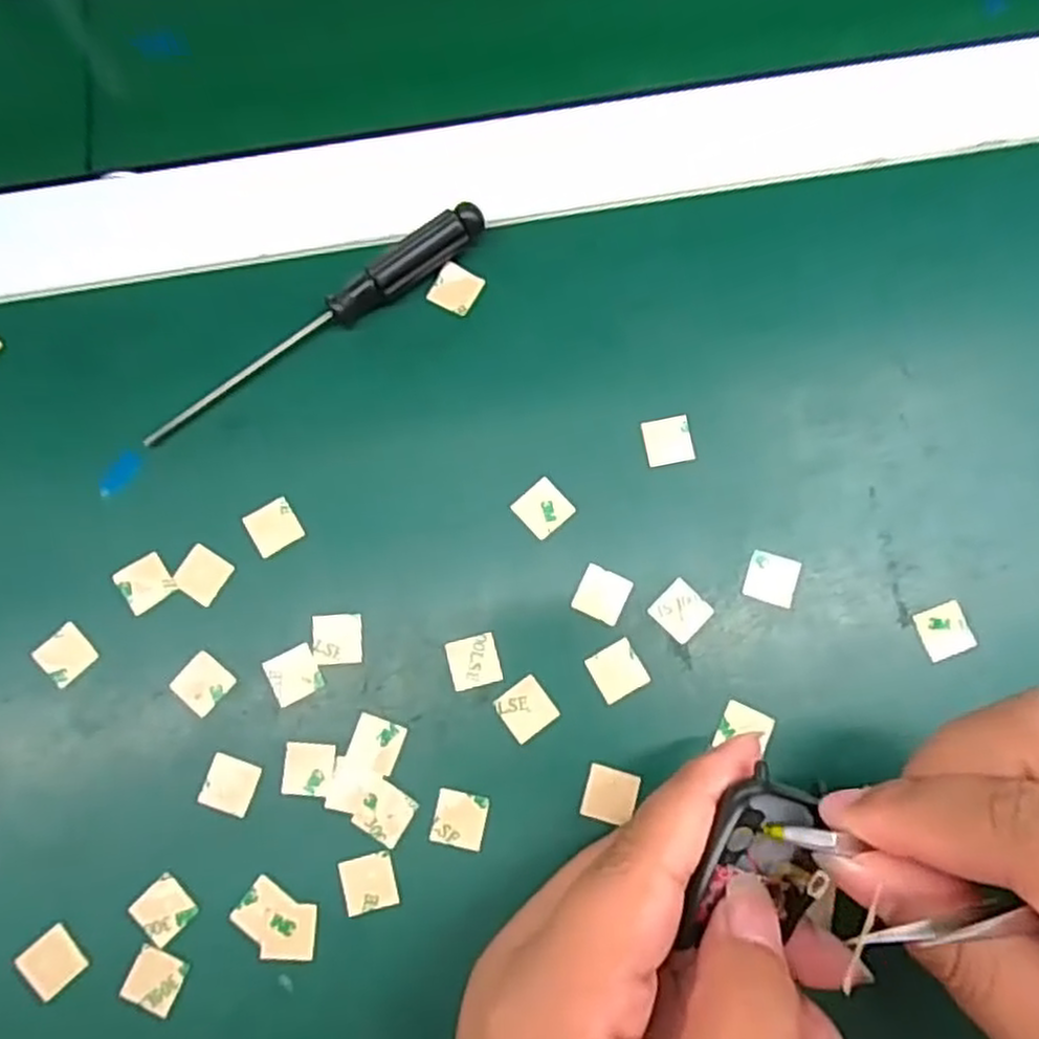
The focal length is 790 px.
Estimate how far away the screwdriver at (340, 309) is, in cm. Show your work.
Edges: (142, 445), (482, 213)
Physical size across the view ≈ 13.8 cm
Size in pixels = √((482 − 142)² + (445 − 213)²) = 412 px
Depth = focal length × physical size / size in pixels = 790 × 13.8 / 412 = 26.5 cm
